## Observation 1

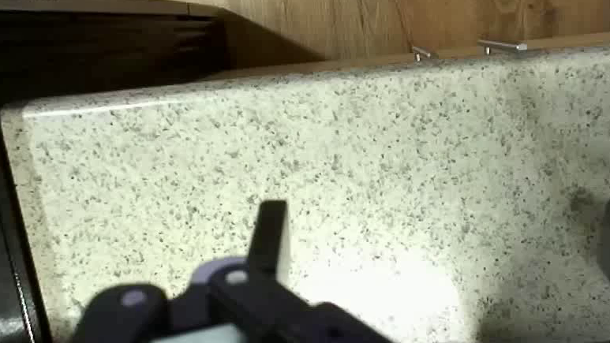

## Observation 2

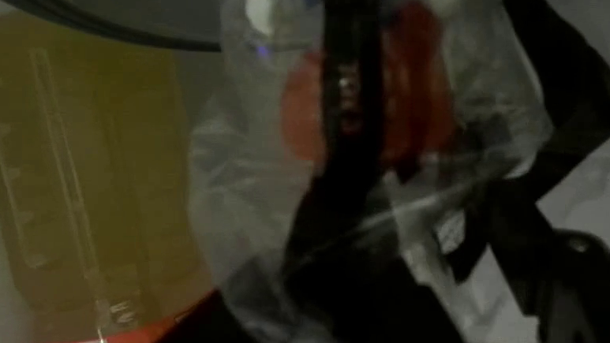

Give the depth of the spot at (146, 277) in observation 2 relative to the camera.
approx. 26.8 cm

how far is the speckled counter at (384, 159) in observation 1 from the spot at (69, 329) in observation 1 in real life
approx. 31.8 cm

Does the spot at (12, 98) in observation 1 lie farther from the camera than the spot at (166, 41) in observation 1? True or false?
false

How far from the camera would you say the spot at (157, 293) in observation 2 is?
approx. 26.9 cm

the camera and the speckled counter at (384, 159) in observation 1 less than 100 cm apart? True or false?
true

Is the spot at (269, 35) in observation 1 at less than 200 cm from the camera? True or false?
true

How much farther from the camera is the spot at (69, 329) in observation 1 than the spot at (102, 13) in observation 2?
31.1 cm

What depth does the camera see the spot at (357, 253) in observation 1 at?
approx. 47.7 cm

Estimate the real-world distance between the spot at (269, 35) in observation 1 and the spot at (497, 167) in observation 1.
approx. 94.4 cm

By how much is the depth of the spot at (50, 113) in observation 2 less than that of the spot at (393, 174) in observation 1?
19.5 cm

